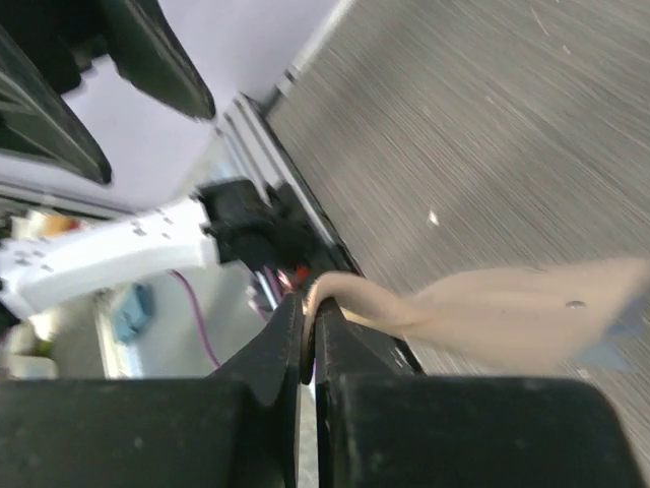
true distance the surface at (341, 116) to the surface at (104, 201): 456 mm
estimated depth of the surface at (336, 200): 540 mm
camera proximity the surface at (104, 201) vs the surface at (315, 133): the surface at (315, 133)
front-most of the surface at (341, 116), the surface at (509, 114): the surface at (509, 114)
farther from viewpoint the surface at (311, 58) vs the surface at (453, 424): the surface at (311, 58)
